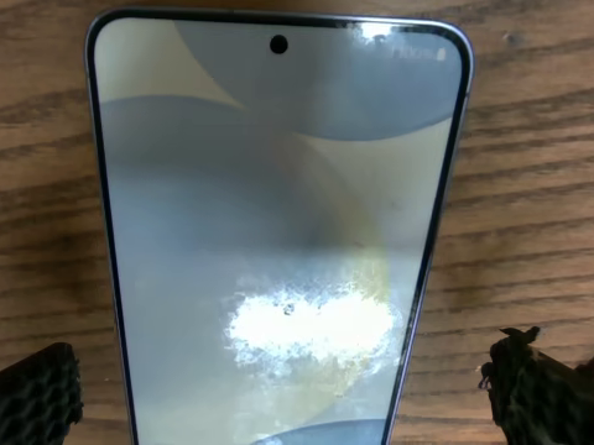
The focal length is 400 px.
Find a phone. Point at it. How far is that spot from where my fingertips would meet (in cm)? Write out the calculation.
Where the fingertips would meet: pixel (269, 365), depth: about 9.5 cm
Phone: pixel (279, 211), depth: about 8.9 cm
Ahead = object depth - fingertip depth = 8.9 - 9.5 = -0.6 cm
Right of the fingertips: about 0.2 cm
Down from the fingertips: about -3.6 cm
Straight-line distance = sqrt(ahead^2 + right^2 + down^2) = sqrt((-0.6)^2 + 0.2^2 + (-3.6)^2) = 3.7 cm
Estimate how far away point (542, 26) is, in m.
0.08
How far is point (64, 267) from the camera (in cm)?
10.4
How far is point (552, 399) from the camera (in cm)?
7.5
